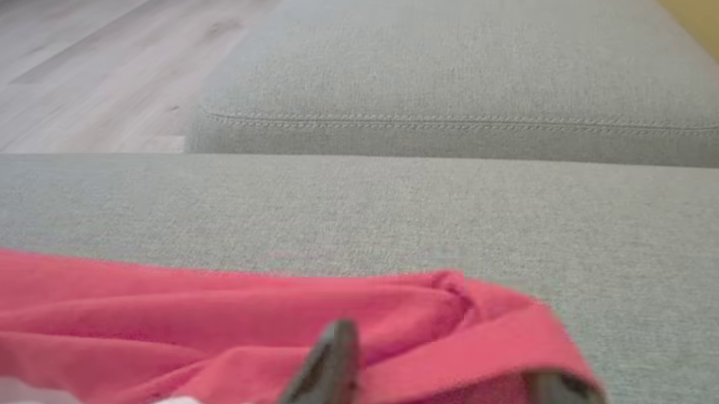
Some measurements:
Seen from the camera, pixel (x=445, y=122) lies at a depth of 0.448 m.
Pixel (x=711, y=72) lies at a distance from pixel (x=466, y=237) of about 0.412 m.
Measured from the camera, pixel (x=688, y=334) is 0.166 m away.
Weighing pixel (x=196, y=243) against pixel (x=293, y=163) for camera distance, the nearer is pixel (x=196, y=243).
